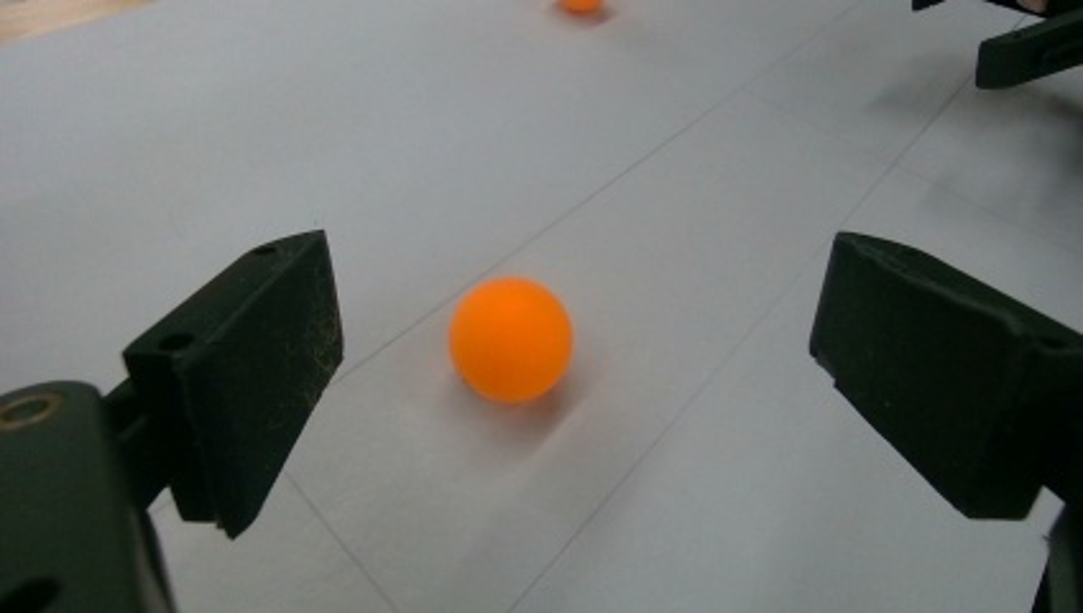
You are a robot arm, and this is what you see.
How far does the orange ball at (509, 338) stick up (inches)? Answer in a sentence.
In this pose, the height of the orange ball at (509, 338) is 1.5 inches.

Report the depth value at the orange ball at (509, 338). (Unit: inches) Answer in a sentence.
The orange ball at (509, 338) is at a depth of 6.5 inches.

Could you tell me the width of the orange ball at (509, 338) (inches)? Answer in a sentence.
The orange ball at (509, 338) is approximately 1.5 inches in width.

